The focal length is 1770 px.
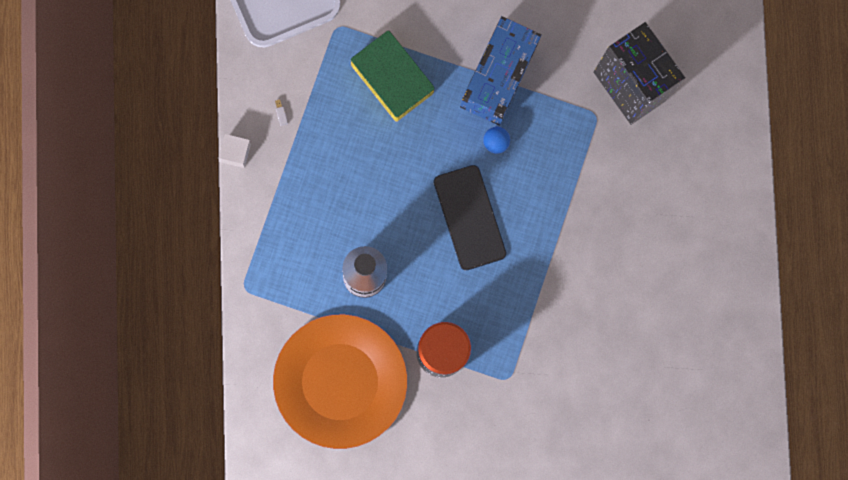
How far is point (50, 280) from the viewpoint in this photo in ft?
8.514

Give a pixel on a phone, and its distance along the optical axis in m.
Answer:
[469,217], 2.619 m

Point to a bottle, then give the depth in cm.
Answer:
(364, 271), 244.0 cm

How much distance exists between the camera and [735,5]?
2683 millimetres

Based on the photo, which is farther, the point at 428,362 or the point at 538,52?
the point at 538,52

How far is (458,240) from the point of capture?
102.91 inches

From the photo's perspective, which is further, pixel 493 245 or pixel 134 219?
pixel 134 219

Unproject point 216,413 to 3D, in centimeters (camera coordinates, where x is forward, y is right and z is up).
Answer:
(328.4, -38.4, -32.1)

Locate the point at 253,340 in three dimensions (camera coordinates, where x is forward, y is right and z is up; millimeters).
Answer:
(2595, -250, -147)

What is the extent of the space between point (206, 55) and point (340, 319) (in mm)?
954

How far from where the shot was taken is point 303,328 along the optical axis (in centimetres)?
258.2

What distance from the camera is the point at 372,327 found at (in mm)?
2586

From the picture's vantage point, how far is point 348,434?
2570mm

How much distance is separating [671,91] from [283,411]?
726mm

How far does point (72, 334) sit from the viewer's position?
2.781 m

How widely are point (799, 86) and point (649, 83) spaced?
99.8 cm

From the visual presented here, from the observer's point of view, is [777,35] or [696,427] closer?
[696,427]

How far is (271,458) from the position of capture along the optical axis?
2575mm

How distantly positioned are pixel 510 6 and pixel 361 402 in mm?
635
